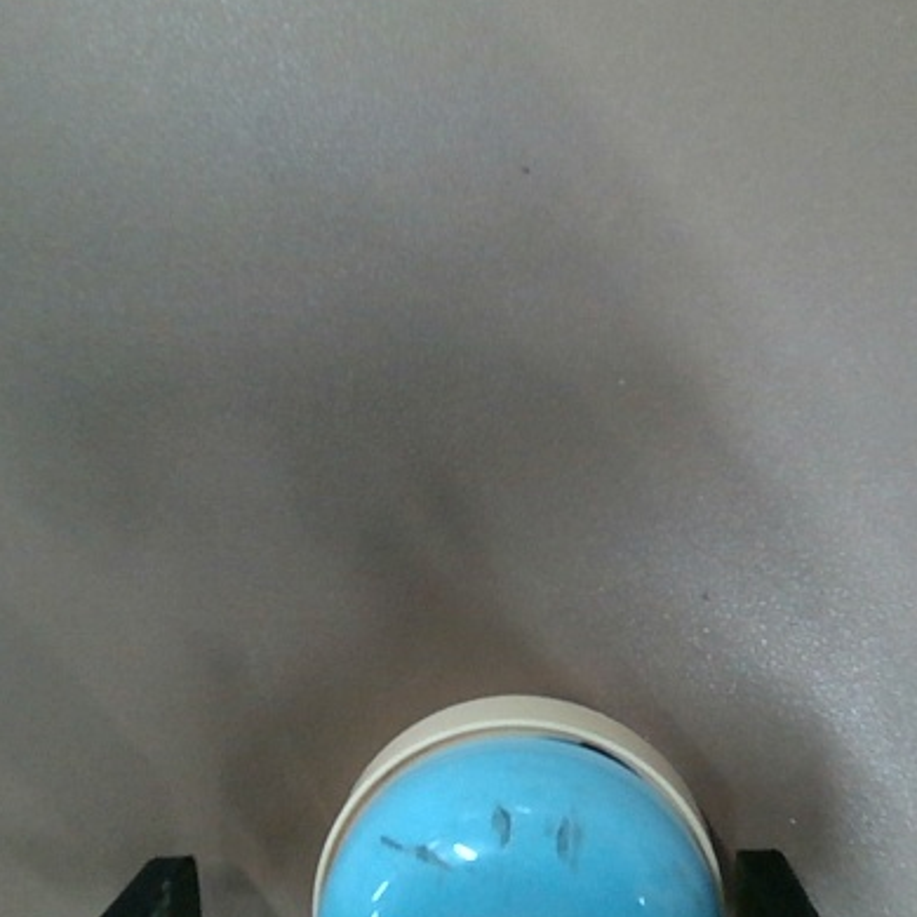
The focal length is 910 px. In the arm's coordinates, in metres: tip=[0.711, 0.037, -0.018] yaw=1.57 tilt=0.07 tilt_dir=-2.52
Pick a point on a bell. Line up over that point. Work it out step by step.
Bell: pixel (518, 913)
Spot straight below the gripper: (467, 868)
Gap right in the picture: about 0.012 m
Gap up in the picture: about 0.016 m (as if seen from straight overhead; perspective puts the point's pixel below the landing spot)
Picture right, in the arm's axes = (cos(yaw), sin(yaw)) = (cos(1.57), sin(1.57)) = (0.001, 1.000)
Picture up, in the arm's axes = (-sin(yaw), cos(yaw)) = (-1.000, 0.001)
Move = gap right * picture right + gap up * picture up = 0.012 * (0.001, 1.000) + 0.016 * (-1.000, 0.001) = (-0.016, 0.012) m
New position = tip + move = (0.711, 0.037) + (-0.016, 0.012) = (0.695, 0.049) m
Distance to move = sqrt((-0.016)^2 + 0.012^2) = 0.02000 m
Lined up already (within 0.02 m)? 0.02000 >= 0.02, so no
